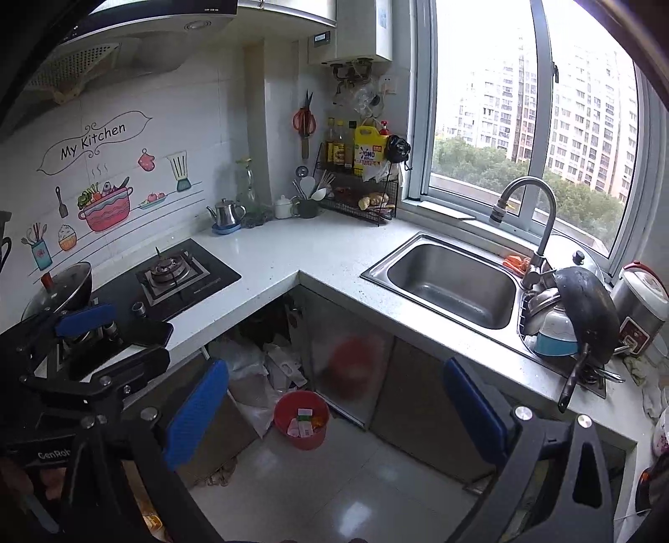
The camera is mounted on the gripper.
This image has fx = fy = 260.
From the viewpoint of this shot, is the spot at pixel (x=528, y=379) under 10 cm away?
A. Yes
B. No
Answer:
B.
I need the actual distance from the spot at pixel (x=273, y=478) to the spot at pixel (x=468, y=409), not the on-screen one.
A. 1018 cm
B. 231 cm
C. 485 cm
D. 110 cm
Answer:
D.
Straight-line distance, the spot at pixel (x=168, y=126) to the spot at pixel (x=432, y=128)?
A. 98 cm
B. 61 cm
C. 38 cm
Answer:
A.
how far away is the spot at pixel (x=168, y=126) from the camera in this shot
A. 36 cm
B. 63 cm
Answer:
B.
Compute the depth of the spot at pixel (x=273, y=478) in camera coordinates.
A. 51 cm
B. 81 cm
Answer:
B.
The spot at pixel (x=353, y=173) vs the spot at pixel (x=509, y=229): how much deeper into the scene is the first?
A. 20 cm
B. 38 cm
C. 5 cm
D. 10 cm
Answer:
A.
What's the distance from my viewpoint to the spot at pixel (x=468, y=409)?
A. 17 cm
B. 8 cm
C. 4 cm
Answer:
B.
